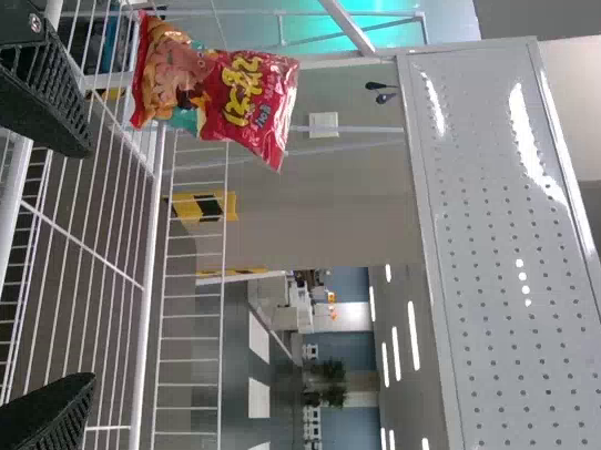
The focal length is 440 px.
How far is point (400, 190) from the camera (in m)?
1.648
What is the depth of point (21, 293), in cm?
56.0
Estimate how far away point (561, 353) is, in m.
0.464
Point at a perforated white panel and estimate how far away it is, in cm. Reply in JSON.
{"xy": [517, 278], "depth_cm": 49.7}
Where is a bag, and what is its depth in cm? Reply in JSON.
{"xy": [214, 90], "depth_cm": 54.4}
